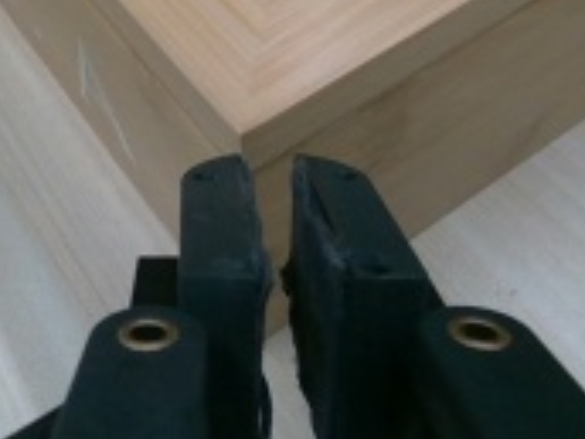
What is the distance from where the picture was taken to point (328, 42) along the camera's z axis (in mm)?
114

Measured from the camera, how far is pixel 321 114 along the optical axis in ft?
0.38

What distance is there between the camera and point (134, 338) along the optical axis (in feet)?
0.23

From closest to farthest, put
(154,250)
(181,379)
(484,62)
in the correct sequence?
(181,379), (484,62), (154,250)

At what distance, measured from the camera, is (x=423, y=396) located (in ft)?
0.24

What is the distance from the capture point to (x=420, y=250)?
194 millimetres

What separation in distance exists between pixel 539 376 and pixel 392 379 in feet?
0.05

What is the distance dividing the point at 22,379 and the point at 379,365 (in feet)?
0.41

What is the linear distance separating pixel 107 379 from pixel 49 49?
0.16 meters

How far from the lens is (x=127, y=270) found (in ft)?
0.62

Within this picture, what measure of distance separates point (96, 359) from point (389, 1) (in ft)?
0.25

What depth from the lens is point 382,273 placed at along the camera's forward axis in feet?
0.25

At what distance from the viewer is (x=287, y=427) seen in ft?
0.56

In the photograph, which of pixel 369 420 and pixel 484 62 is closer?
pixel 369 420

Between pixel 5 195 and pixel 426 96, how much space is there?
12.4cm

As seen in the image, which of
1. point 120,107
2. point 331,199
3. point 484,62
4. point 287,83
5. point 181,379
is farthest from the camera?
point 120,107

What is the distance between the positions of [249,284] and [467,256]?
0.419 feet

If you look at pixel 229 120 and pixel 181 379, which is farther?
pixel 229 120

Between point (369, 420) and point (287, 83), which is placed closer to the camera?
point (369, 420)

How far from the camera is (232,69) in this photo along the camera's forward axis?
110mm

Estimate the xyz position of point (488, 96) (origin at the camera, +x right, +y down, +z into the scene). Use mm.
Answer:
(39, -25, 156)

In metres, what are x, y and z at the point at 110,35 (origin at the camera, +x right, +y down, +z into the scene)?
(-0.035, -0.035, 0.135)

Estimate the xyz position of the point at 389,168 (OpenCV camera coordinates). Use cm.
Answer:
(1.9, -1.0, 15.1)
